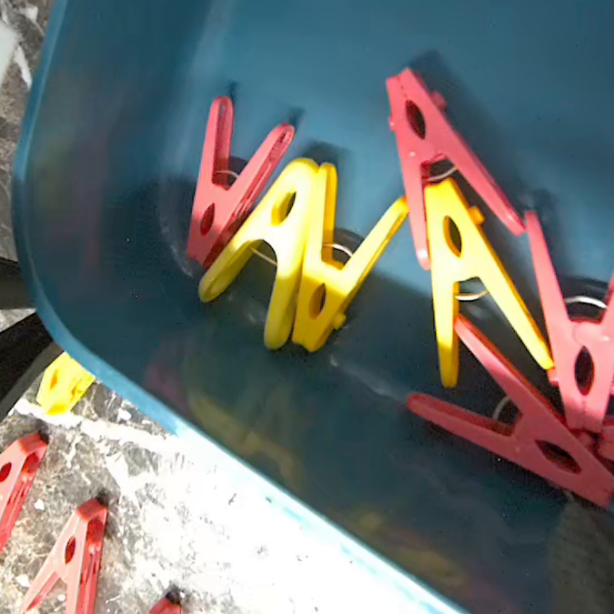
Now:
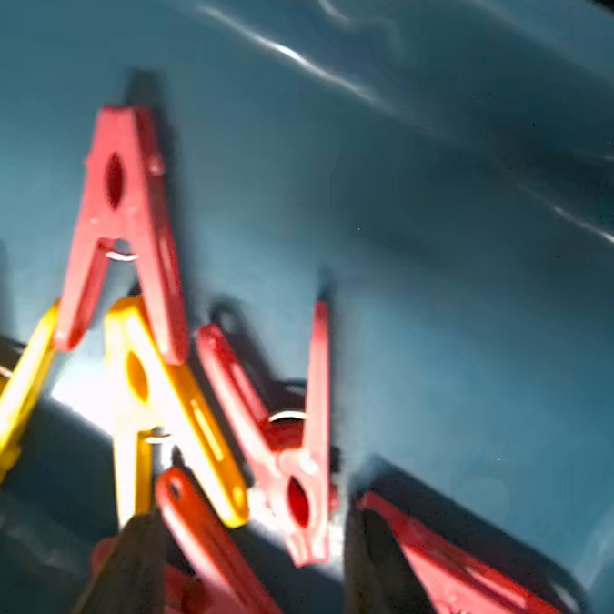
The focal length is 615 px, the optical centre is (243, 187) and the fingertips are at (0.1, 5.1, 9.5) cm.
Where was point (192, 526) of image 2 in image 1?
[506, 361]
